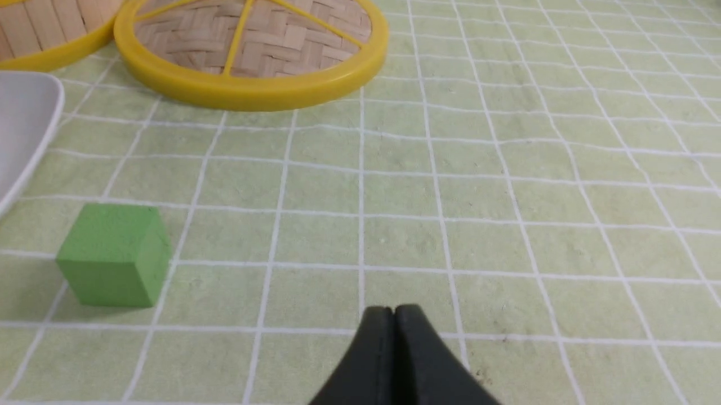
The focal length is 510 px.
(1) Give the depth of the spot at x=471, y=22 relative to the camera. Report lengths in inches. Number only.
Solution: 20
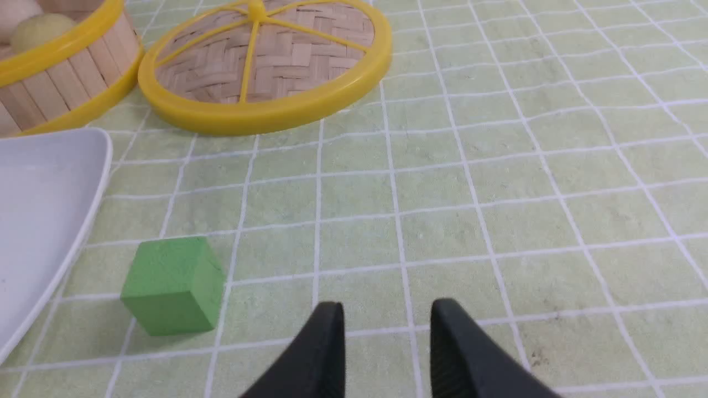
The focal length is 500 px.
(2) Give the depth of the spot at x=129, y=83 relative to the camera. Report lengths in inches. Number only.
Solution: 17
